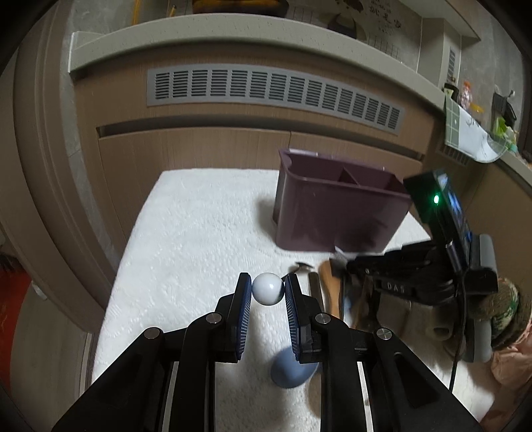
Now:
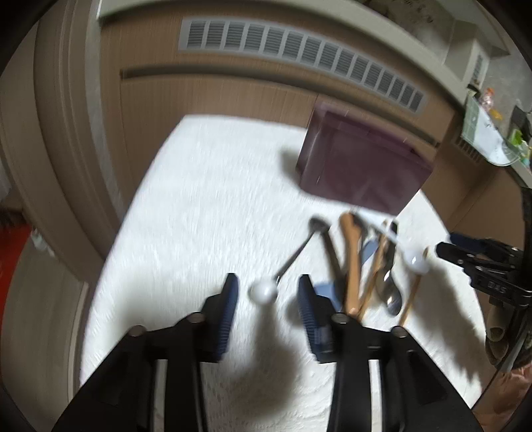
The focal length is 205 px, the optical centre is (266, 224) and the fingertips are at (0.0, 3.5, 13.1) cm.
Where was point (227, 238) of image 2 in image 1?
[205, 306]
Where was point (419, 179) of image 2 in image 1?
[400, 211]
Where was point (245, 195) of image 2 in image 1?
[221, 257]
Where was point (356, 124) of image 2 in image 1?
[328, 165]
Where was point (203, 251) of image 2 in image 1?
[183, 317]
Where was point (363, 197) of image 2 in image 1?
[343, 242]
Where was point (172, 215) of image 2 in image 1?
[152, 286]
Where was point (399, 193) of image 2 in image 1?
[381, 229]
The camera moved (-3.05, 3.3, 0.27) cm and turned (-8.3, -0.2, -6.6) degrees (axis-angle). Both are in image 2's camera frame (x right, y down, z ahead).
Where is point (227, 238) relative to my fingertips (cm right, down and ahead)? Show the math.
In image 1: (205, 306)
Lens distortion: too large to triangulate
Depth ~ 19.2 cm
Right of the camera ~ -3.8 cm
Down from the camera ~ 1.4 cm
From the fingertips = (right, down, depth) - fingertips = (-3.8, 1.4, 19.2) - (0.0, 3.5, 13.1) = (-3.8, -2.1, 6.1) cm
Between the fingers? no
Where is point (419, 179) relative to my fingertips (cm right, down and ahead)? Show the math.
In image 1: (400, 211)
Lens distortion: too large to triangulate
Depth ~ 22.1 cm
Right of the camera ~ 21.2 cm
Down from the camera ~ -6.2 cm
From the fingertips = (right, down, depth) - fingertips = (21.2, -6.2, 22.1) - (0.0, 3.5, 13.1) = (21.2, -9.7, 9.0) cm
Between the fingers? no
